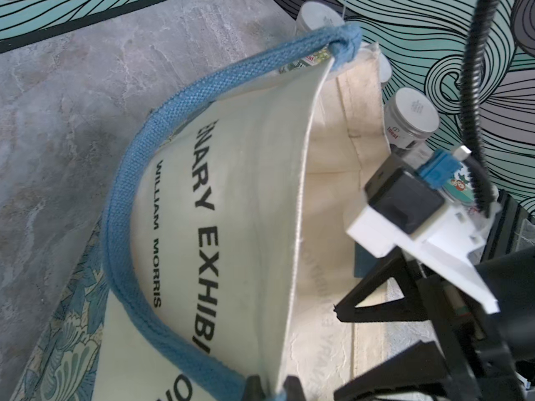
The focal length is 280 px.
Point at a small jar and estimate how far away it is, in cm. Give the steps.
Position in the image: (411, 113)
Endpoints: (389, 100), (426, 138)
Span in the image = √((426 - 389)² + (138 - 100)²) = 53 px
Physical span ≈ 8.0 cm
Depth = focal length × physical span / span in the image = 280 × 8.0 / 53 = 42.3 cm
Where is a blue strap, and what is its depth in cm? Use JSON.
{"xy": [178, 105], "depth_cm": 17.4}
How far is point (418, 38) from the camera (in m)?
0.543
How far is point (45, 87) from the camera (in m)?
0.359
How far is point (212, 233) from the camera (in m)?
0.128
